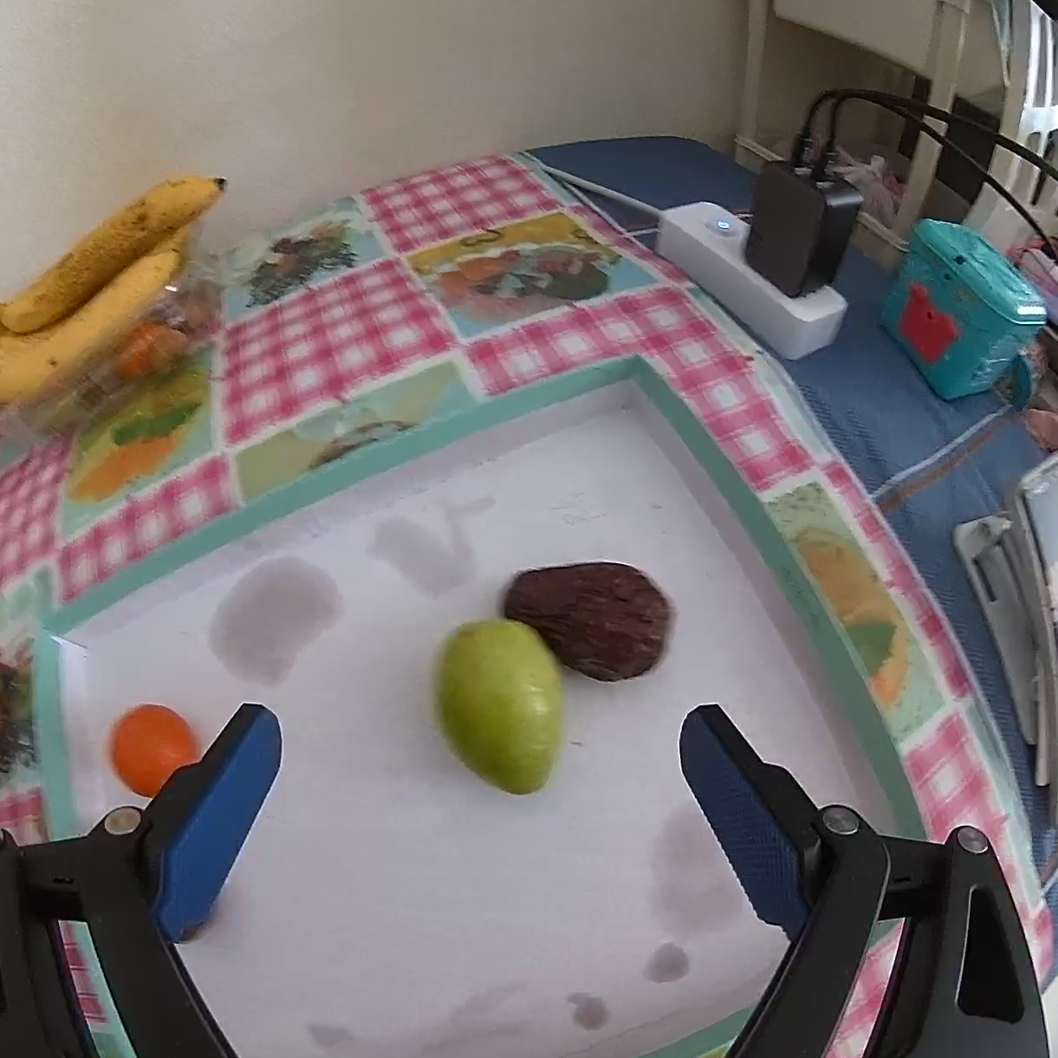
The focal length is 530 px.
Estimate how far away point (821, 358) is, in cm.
22.1
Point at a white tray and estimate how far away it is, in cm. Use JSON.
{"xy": [341, 481], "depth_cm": 19.5}
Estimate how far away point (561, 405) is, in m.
0.20
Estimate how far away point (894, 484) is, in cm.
18.6
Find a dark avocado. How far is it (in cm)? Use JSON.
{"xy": [593, 619], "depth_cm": 15.0}
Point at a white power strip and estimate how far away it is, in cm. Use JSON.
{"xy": [739, 287], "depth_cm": 22.7}
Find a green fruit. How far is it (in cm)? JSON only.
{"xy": [502, 706], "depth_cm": 13.9}
